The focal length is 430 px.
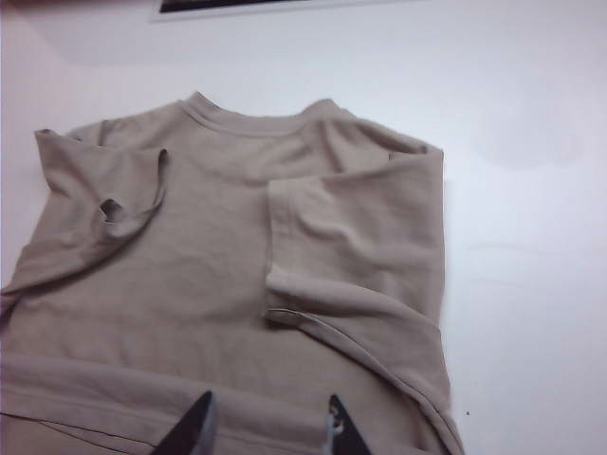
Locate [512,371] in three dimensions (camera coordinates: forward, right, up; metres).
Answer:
(0.331, 0.156, -0.111)

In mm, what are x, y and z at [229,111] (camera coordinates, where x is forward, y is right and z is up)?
(493, -90, 131)

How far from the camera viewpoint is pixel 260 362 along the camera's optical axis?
0.387 m

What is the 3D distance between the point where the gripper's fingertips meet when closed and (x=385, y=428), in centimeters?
28.4

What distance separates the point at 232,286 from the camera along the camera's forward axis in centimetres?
41.9

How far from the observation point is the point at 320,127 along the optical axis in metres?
0.433

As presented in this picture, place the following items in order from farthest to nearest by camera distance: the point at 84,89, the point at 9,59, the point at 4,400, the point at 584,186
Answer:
the point at 9,59, the point at 84,89, the point at 4,400, the point at 584,186

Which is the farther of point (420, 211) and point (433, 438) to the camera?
point (420, 211)

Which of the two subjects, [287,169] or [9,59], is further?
[9,59]

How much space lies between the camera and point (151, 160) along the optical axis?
496 mm

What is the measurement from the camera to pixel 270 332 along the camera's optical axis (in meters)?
0.393

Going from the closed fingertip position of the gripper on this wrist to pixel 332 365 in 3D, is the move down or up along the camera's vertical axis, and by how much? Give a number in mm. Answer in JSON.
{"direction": "down", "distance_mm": 82}

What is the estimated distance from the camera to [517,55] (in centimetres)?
41.8

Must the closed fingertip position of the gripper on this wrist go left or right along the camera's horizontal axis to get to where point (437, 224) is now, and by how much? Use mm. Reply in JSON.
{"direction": "right", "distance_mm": 116}

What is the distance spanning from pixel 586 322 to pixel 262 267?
10.76 inches

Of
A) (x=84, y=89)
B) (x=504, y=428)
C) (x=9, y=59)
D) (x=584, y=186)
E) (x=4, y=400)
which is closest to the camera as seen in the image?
(x=504, y=428)

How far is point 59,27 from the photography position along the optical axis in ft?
2.090

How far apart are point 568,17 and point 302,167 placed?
0.295m

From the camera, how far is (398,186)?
379 mm

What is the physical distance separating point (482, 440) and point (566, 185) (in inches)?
8.57

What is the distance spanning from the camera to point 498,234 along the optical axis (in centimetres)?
36.7

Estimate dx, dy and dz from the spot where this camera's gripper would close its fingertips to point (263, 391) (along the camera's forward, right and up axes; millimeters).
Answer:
(282, -31, -107)

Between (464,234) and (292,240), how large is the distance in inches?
6.14

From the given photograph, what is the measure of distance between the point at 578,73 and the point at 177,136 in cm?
41.2

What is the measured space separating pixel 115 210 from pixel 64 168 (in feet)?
0.282

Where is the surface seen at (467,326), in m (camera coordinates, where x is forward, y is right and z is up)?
(0.350, 0.128, -0.081)

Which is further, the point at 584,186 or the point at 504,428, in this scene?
the point at 584,186
